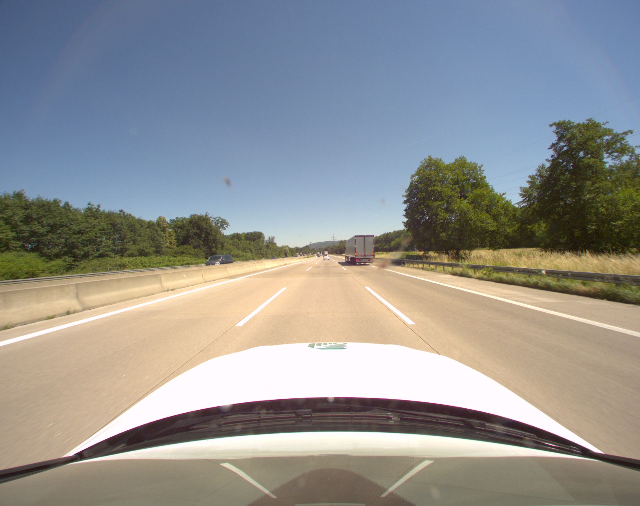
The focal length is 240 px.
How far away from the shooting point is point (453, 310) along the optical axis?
20.4 feet

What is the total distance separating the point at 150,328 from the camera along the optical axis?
17.0 ft

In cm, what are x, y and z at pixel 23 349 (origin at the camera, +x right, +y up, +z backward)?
(-514, -165, -408)

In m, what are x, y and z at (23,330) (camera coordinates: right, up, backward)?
(-6.49, -1.68, -5.15)

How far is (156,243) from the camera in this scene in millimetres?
71038

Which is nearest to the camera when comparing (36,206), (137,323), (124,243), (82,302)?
(137,323)

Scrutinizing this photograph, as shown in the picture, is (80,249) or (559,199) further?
(80,249)

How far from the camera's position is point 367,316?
5.70 m

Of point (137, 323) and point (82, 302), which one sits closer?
point (137, 323)

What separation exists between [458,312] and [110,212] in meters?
76.7

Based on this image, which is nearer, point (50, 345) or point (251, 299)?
point (50, 345)

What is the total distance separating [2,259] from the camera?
23.5 m

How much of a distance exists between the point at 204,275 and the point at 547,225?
1246 inches

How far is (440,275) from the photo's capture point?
16.2 m

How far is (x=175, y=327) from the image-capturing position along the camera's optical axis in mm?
5183

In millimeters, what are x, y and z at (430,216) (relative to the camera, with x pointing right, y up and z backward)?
(12510, 4140, -28232)

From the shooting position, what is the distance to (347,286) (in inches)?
441

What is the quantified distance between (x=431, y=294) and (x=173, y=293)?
10291 millimetres

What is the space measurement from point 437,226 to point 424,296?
2366 cm

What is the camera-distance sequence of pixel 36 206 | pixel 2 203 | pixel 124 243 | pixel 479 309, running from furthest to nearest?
1. pixel 124 243
2. pixel 36 206
3. pixel 2 203
4. pixel 479 309

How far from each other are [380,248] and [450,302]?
2338 cm

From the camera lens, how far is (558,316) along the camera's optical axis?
5.50 meters

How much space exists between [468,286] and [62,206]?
7434 centimetres
